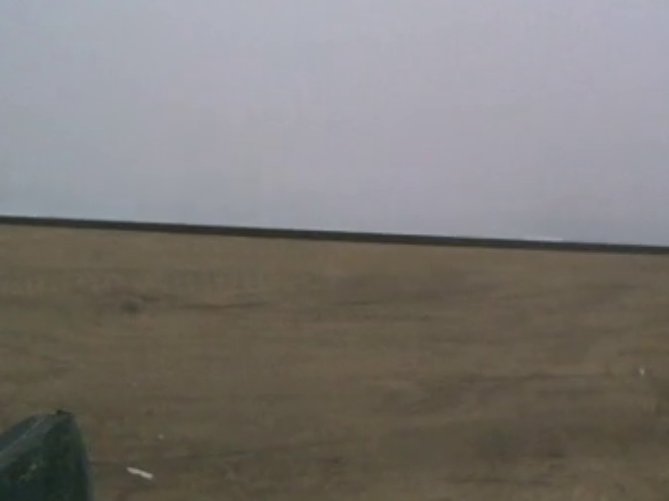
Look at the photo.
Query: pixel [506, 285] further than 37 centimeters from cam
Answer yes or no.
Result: yes
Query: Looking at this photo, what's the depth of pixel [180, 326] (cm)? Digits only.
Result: 59.3
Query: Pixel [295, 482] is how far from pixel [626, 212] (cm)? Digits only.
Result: 52.1
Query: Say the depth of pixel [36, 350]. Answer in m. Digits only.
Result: 0.545
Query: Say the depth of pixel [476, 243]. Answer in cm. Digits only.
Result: 80.4
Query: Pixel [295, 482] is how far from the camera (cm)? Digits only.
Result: 50.8
